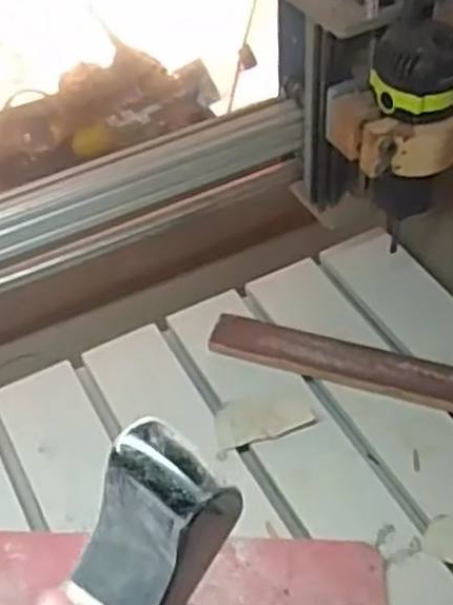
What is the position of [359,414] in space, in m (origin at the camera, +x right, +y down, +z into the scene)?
(0.136, 0.114, 0.801)

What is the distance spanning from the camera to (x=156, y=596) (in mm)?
301

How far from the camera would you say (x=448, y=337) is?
2.791 feet

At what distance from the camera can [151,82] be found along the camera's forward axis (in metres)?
1.093

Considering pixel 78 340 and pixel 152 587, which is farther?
pixel 78 340

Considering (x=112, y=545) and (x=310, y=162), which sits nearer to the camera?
(x=112, y=545)

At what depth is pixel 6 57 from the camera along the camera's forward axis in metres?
2.767

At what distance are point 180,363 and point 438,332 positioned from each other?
282 mm

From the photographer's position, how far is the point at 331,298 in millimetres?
915

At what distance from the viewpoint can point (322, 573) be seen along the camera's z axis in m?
0.677

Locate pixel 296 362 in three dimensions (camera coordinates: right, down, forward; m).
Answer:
(0.074, 0.063, 0.834)

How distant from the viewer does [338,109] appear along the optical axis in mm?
731

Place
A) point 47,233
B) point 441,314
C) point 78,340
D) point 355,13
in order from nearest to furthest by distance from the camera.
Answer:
point 355,13 → point 47,233 → point 441,314 → point 78,340

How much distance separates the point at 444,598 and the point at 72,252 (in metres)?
0.477

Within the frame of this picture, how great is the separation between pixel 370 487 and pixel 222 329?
0.763 ft

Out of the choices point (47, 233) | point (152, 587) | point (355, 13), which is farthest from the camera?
point (47, 233)

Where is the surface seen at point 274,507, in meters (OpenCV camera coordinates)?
(0.045, 0.193, 0.737)

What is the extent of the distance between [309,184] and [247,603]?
41.6 cm

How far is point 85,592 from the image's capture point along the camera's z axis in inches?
12.55

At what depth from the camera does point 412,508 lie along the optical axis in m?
0.727

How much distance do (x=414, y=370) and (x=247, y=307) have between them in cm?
20.6

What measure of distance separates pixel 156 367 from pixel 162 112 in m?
0.444

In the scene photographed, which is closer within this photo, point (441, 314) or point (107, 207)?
point (107, 207)
